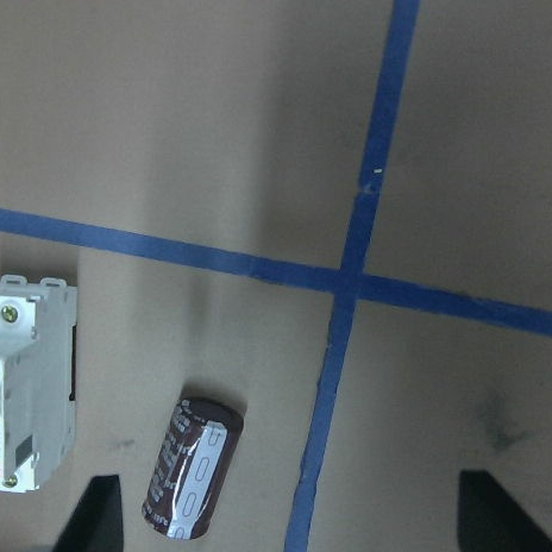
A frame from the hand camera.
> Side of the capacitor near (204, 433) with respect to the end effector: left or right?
left
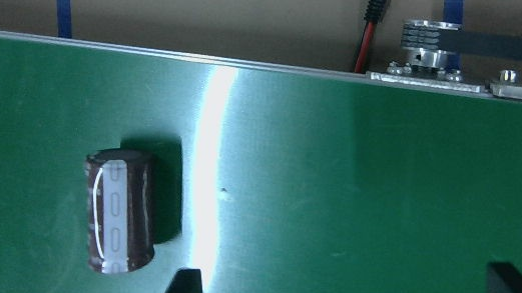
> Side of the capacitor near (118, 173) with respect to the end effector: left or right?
left
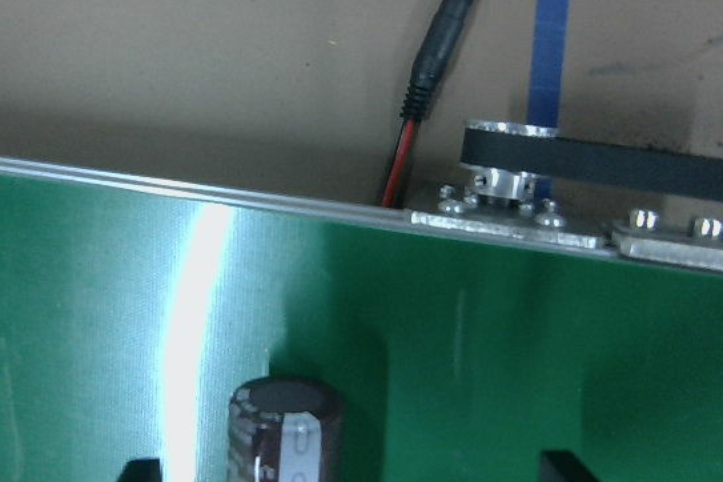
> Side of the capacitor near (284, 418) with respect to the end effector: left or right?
left
